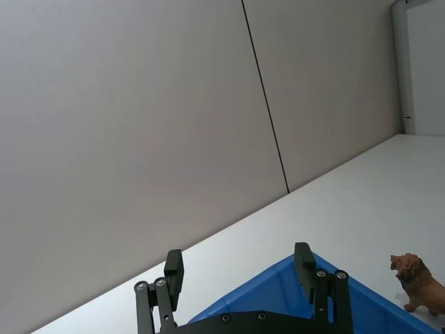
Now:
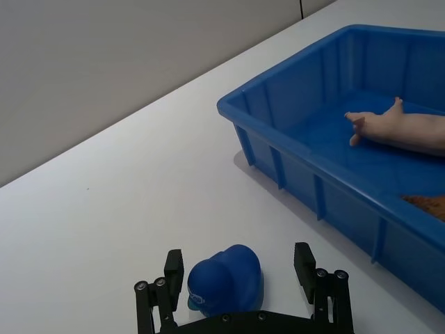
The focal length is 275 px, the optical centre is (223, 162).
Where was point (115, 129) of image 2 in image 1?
[111, 301]
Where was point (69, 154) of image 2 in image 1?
[65, 325]
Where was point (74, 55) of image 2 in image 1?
[89, 236]
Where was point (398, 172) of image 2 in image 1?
out of view
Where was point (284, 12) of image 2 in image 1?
[271, 189]
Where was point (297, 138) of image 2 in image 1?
out of view
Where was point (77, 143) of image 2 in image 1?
[75, 309]
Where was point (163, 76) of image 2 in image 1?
[161, 247]
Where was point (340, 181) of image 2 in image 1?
out of view
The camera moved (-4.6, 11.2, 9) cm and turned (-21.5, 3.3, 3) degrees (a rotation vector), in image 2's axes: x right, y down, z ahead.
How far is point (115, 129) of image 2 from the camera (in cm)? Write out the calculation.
In image 1: (111, 301)
Lens distortion: small
With the camera's turn undone = (111, 301) rotated by (21.5, -3.3, -3) degrees = (110, 195)
Parallax in y = 195 - 129 = 66 px
Pixels from centre = 195 - 162 = 33 px
Depth = (focal length * move down - pixels from centre * move ahead) / parallax = (275 * 11.2 - 33 * 9) / 66 = (3080 - 297) / 66 = 2783 / 66 = 42.2 cm
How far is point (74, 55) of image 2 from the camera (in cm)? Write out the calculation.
In image 1: (89, 236)
Lens distortion: small
With the camera's turn undone = (89, 236) rotated by (21.5, -3.3, -3) degrees = (75, 139)
Parallax in y = 139 - 55 = 84 px
Pixels from centre = 139 - 162 = -23 px
Depth = (focal length * move down - pixels from centre * move ahead) / parallax = (275 * 11.2 - (-23) * 9) / 84 = (3080 - (-207)) / 84 = 3287 / 84 = 39.1 cm
